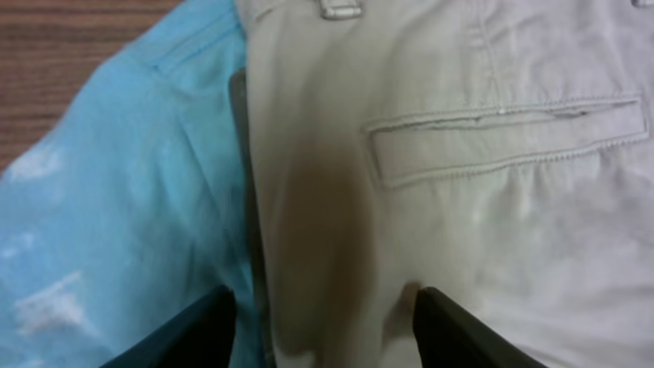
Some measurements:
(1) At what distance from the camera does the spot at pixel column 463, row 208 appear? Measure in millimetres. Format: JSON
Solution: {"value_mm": 111}
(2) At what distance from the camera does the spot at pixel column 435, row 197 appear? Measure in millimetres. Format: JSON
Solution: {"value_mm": 106}
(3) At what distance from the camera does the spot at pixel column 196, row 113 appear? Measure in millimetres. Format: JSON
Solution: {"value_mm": 128}
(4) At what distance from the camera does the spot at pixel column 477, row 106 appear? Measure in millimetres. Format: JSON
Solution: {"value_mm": 118}
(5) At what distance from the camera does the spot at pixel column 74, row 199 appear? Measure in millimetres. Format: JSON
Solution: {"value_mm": 120}
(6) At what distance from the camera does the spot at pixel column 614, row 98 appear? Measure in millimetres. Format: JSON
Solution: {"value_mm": 133}
